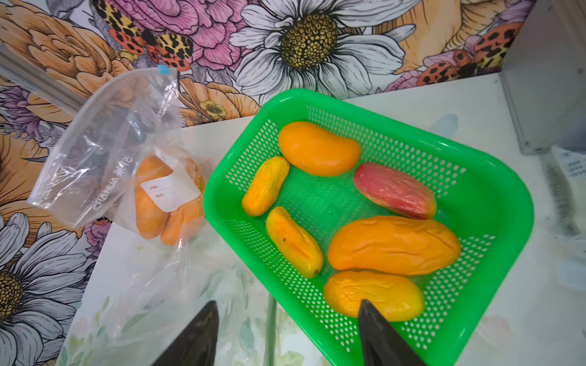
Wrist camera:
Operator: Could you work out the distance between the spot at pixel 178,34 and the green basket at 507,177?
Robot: 51.8cm
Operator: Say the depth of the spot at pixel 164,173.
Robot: 33.3cm
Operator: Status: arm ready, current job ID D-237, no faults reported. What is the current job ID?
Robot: D-237
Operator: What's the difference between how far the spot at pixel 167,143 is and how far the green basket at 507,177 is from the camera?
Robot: 12.6cm
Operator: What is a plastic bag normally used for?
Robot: Holding or storing items
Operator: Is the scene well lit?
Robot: Yes, it's bright
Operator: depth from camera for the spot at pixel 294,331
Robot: 31.9cm
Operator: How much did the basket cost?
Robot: Can't tell from the photo
